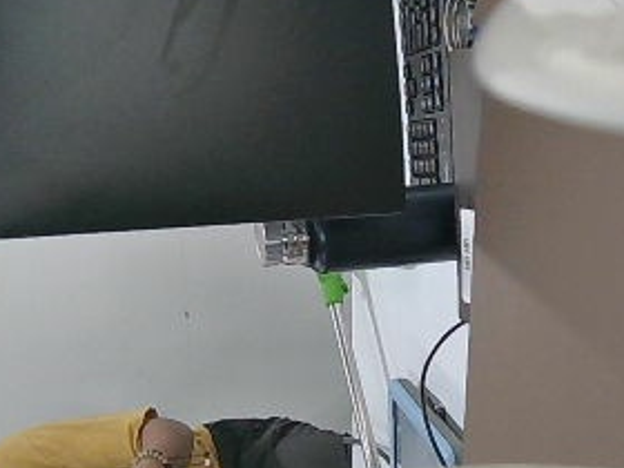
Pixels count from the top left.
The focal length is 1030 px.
depth at the point at (335, 74)	0.777m
point-to-point distance the point at (335, 74)–the point at (223, 103)	0.087m
the point at (377, 32) / the point at (308, 137) distance	0.096m
